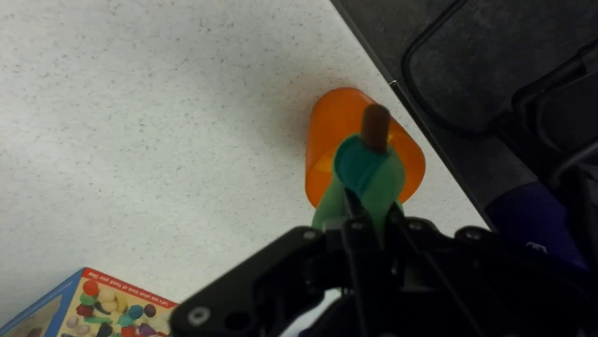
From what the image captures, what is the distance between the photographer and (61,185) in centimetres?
29.4

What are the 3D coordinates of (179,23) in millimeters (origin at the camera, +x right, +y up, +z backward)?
(-78, 94, -221)

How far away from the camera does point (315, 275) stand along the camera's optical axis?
12.2 centimetres

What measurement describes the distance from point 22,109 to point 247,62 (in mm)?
166

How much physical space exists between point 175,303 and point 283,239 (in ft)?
1.244

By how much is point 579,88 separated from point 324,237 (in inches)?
46.61

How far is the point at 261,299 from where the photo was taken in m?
0.095

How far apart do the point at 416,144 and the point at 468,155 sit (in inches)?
54.39

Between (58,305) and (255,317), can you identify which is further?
(58,305)

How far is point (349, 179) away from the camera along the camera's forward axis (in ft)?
0.511

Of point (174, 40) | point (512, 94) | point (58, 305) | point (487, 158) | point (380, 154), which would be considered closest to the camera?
point (380, 154)

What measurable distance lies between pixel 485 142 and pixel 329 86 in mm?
1350

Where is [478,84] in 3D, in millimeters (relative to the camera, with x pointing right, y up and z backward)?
(636, 303, -1228)

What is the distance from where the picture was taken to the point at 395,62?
1203mm

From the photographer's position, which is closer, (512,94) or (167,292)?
(167,292)

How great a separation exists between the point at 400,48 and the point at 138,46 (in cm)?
110.1

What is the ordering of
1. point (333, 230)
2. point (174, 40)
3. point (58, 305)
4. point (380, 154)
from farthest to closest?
point (58, 305)
point (174, 40)
point (380, 154)
point (333, 230)

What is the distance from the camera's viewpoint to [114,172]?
11.50 inches

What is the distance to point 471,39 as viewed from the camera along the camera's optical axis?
44.08 inches

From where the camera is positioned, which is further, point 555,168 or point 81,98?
point 555,168

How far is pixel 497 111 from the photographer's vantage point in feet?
4.287

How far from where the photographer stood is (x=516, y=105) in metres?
1.127

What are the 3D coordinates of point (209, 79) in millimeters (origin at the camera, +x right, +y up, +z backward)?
(-66, 64, -248)
